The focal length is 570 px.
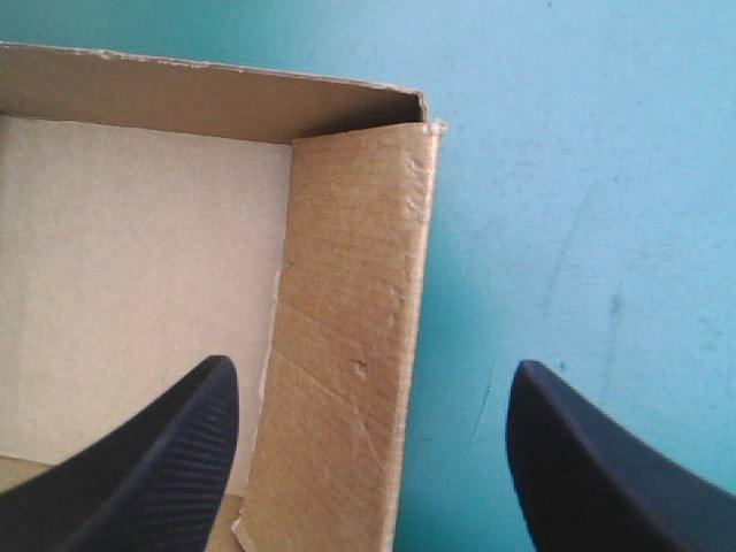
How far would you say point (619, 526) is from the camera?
0.239 ft

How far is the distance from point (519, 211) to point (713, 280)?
9.2 cm

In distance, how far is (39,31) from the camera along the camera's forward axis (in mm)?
290

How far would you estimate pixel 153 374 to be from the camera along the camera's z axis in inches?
11.22

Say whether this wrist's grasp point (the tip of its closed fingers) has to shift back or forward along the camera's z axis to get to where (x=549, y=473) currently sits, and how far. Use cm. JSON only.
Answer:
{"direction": "back", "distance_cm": 2.4}

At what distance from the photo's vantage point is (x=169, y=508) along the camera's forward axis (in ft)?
0.281

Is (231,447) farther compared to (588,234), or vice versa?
(588,234)

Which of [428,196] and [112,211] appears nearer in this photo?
[428,196]

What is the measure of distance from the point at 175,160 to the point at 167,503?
8.81 inches

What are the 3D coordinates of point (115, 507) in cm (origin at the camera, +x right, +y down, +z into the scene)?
(-3.0, 3.0, 6.7)

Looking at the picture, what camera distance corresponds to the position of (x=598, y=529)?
0.260ft

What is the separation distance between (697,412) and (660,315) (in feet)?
0.154

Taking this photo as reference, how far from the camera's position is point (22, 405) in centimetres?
29.1

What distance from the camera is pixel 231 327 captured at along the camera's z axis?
281mm

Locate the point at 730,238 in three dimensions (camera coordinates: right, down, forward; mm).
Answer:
(166, -5, 261)

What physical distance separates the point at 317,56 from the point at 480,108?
0.270 ft

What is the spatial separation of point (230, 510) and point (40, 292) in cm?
14.4

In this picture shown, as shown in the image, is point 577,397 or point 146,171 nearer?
point 577,397

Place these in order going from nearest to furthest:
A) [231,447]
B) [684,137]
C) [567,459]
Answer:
[567,459] < [231,447] < [684,137]

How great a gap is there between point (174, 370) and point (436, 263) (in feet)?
0.460

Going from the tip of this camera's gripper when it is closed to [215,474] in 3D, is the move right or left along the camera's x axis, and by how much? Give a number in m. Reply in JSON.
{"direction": "left", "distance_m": 0.030}

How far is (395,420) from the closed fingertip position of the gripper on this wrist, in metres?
0.046

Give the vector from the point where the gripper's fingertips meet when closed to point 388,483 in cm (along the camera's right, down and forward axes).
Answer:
(0.5, 3.5, 4.2)

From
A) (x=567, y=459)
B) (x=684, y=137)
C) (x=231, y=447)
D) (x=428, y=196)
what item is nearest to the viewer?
(x=567, y=459)

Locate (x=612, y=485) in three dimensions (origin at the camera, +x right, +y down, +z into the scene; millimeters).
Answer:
(32, 31, 76)

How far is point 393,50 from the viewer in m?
0.274

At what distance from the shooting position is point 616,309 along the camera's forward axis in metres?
0.266
